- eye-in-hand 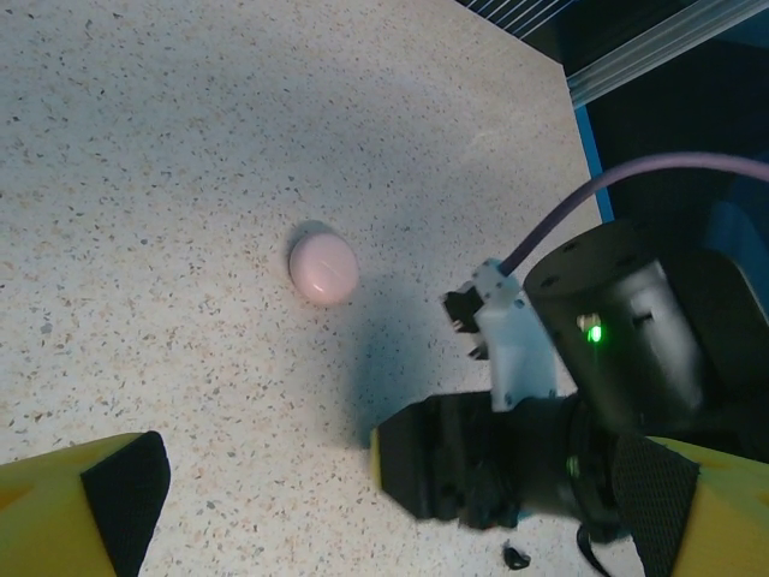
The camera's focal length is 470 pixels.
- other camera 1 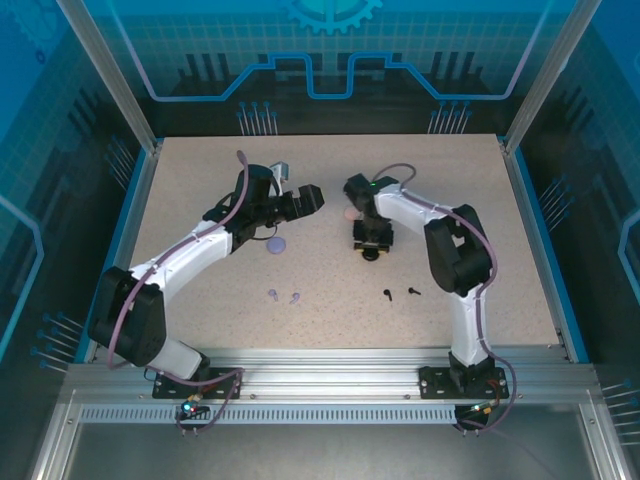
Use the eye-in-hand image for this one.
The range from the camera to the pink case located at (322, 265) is 300 mm.
